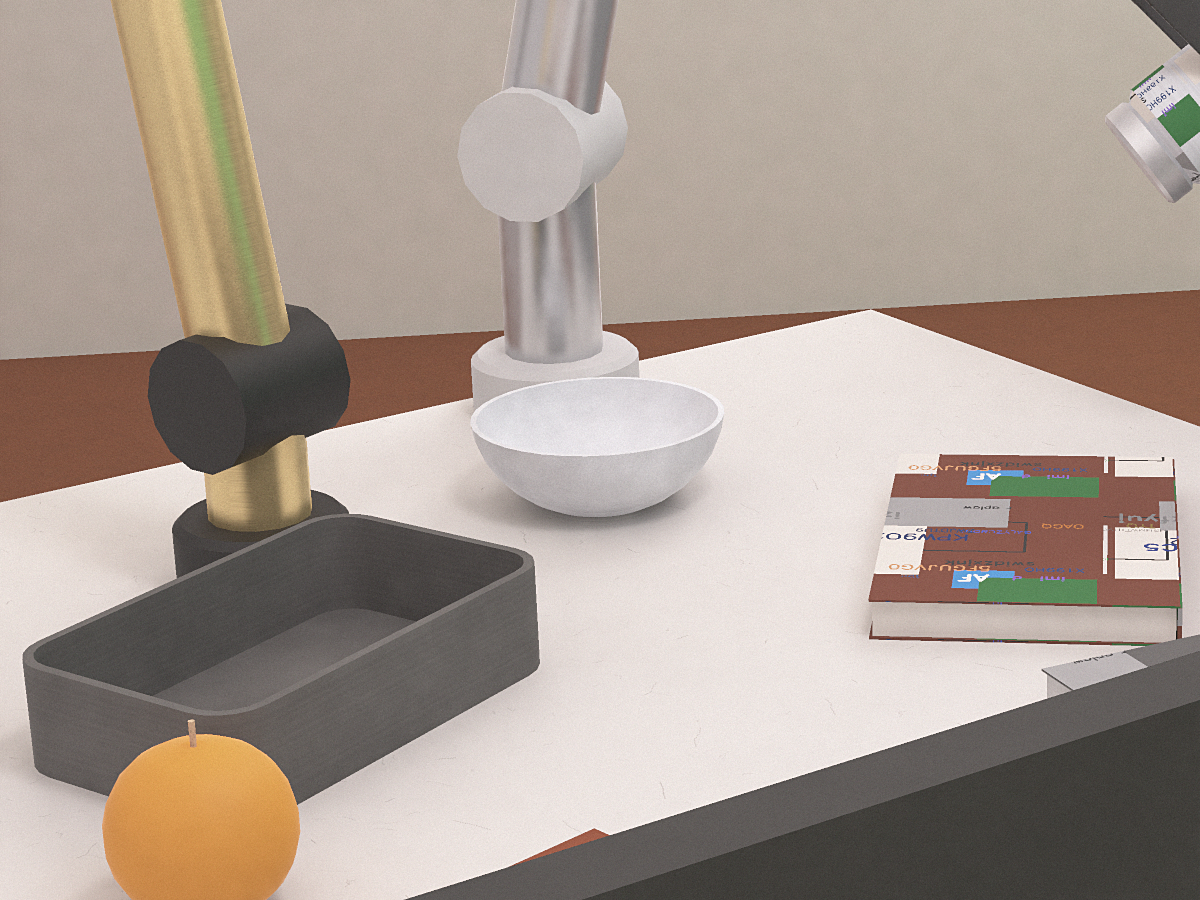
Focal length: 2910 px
Find the distance between the bowl at [598, 430] and the camera.
Answer:
About 1.55 m.
Now find how far the jar at [1164, 125] is from the book at [1030, 551].
Answer:
About 0.25 m.
I want to know how far the surface at [1132, 557] is from the bowl at [598, 430].
Answer:
About 0.33 m.
Camera distance of the jar at [1164, 125]?
Answer:
About 1.46 m.
